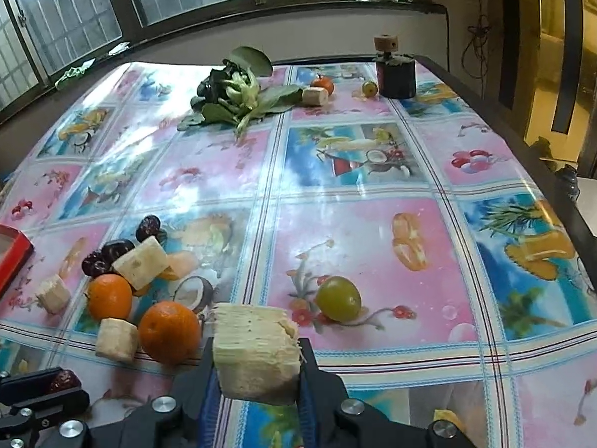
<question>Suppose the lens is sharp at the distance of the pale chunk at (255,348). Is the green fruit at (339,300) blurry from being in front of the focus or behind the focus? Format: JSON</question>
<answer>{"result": "behind the focus"}</answer>
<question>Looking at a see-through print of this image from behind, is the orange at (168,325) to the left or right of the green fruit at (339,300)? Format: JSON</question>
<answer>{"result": "right"}</answer>
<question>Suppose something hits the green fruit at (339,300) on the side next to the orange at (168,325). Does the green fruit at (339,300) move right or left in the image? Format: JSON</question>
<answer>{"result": "right"}</answer>
